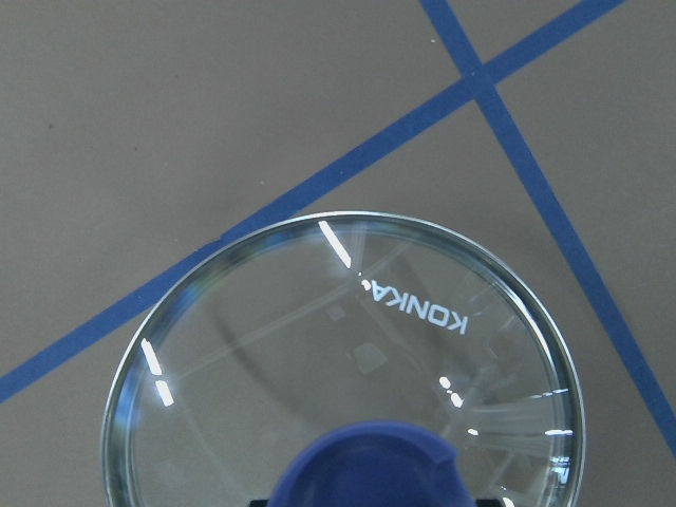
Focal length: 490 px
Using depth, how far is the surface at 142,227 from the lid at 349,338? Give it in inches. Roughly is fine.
4
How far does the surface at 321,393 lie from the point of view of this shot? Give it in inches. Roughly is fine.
9
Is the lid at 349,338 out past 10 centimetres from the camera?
Yes
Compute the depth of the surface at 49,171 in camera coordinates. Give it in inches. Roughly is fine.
8
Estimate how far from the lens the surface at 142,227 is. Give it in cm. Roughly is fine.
22
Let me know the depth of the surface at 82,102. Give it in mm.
212
